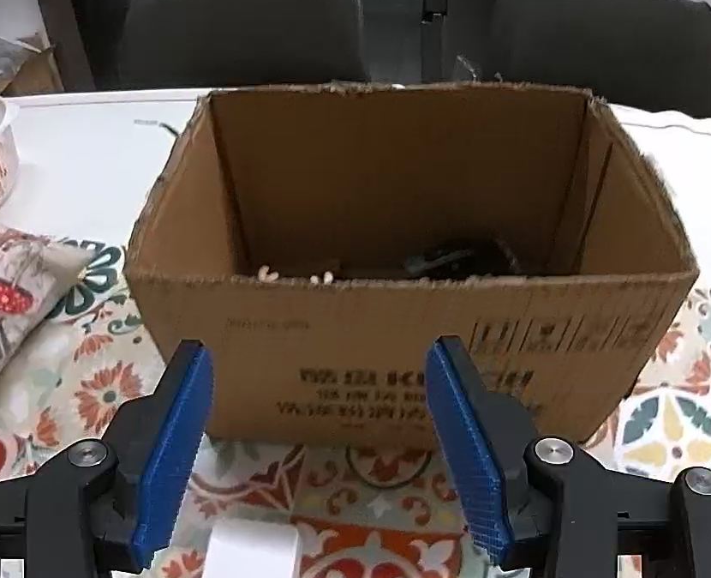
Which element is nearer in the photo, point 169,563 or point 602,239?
point 169,563

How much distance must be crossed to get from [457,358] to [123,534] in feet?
0.241

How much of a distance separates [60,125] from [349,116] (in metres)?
0.492

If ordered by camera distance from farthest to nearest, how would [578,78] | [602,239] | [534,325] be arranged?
[578,78] > [602,239] > [534,325]

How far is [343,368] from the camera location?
8.79 inches

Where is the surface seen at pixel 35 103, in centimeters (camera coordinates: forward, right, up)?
(64.6, -47.7, 26.4)

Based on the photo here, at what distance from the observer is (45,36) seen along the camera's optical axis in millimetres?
1394

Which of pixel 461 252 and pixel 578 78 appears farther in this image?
pixel 578 78

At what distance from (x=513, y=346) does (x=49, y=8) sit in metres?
1.804

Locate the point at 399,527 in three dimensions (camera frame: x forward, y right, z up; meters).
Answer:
(0.263, 0.025, -0.129)

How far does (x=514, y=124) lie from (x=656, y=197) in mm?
105

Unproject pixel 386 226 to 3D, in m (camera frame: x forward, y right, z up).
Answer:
(0.349, 0.021, 0.041)

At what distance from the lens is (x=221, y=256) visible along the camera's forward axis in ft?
1.024

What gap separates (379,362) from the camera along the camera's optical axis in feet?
0.714

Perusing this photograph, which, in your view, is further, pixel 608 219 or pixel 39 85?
pixel 39 85

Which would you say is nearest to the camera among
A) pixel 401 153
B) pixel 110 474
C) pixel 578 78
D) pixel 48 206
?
pixel 110 474

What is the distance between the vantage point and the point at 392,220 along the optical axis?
1.132ft

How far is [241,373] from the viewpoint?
23.5 cm

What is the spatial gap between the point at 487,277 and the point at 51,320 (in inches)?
12.69

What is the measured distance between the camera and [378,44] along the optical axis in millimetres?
2384

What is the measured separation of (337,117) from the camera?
11.35 inches

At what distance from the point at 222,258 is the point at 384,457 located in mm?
153

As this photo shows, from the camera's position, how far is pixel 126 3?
1423 millimetres
